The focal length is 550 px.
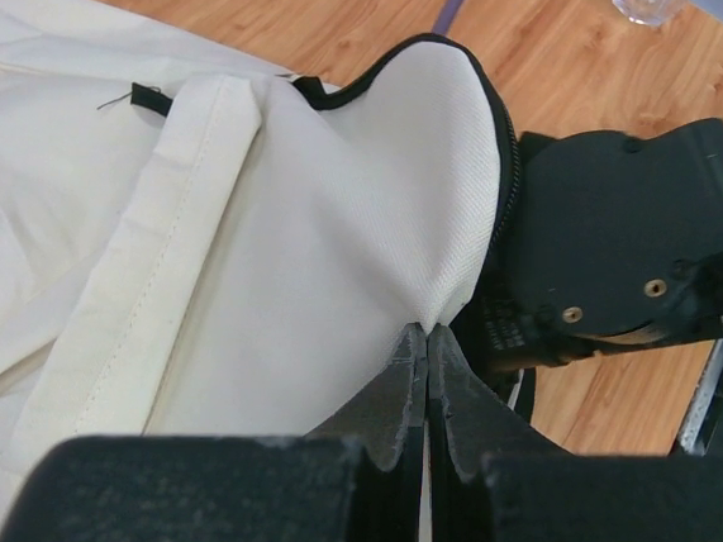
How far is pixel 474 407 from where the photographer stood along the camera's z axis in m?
0.088

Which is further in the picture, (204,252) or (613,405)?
(613,405)

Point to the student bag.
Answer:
(267,217)

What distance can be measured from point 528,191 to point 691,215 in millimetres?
45

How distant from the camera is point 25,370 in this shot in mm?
277

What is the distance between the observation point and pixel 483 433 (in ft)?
0.254

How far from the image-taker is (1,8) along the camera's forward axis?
1.142 ft

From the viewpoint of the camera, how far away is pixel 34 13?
1.151 ft

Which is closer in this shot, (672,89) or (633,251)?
(633,251)

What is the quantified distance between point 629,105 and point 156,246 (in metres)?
0.393

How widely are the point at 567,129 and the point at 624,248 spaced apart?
1.111ft

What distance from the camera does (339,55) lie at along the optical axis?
447mm

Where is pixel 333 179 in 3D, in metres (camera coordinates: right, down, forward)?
(-0.009, -0.031, 0.189)

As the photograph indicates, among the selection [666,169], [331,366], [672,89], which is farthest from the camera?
[672,89]

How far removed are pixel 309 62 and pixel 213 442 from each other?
444 millimetres

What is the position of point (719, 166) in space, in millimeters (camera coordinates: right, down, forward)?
(86, -25, 121)

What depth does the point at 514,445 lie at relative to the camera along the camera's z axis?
0.073 m

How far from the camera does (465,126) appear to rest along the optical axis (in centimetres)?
14.8
